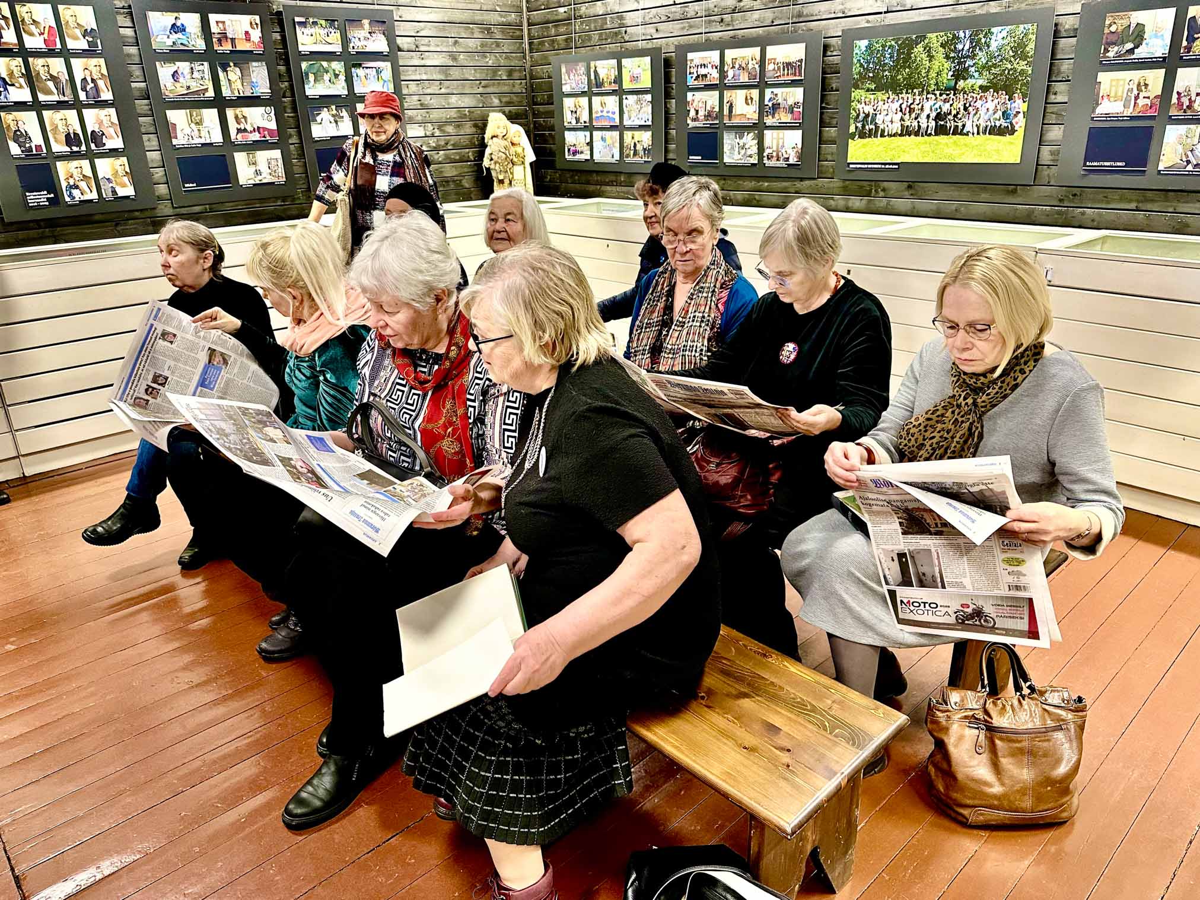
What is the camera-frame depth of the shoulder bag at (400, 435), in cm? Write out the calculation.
Opposite edges: (369, 399), (442, 487)
Physical size across the view: about 32.0 cm
Apparent size = sqrt((442 - 369)^2 + (487 - 399)^2) = 114 px
Focal length: about 810 px
Distance from the camera = focal length * physical size / apparent size = 810 * 32.0 / 114 = 227.4 cm
